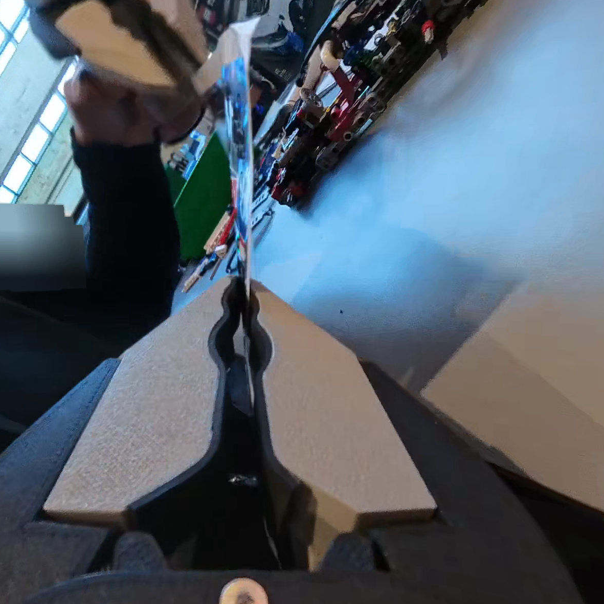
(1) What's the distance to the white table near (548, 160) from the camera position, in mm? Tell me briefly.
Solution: Seen from the camera, the white table near (548, 160) lies at a depth of 165 mm.
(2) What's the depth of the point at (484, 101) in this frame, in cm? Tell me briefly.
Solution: The point at (484, 101) has a depth from the camera of 22 cm.
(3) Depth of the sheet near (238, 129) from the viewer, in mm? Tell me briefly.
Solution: Measured from the camera, the sheet near (238, 129) is 117 mm away.
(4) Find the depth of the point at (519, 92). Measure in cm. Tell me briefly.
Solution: The depth of the point at (519, 92) is 20 cm.
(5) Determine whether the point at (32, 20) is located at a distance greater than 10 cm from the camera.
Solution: Yes
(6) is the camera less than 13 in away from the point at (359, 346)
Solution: Yes
